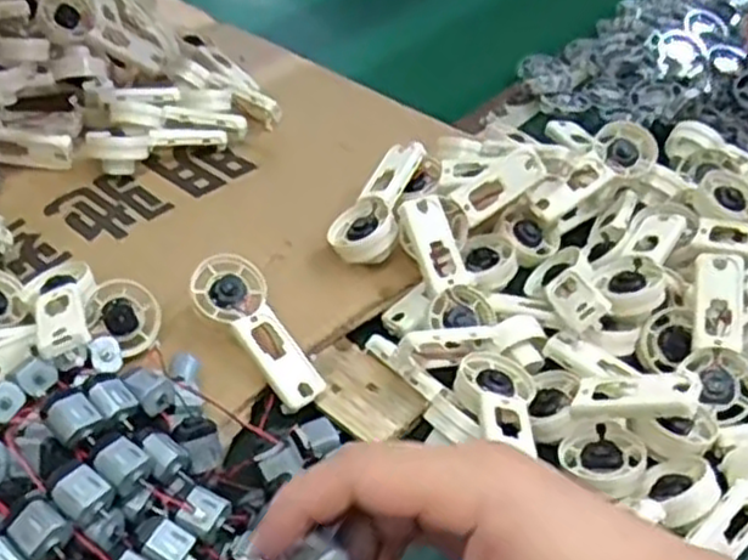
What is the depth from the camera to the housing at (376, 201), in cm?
52.3
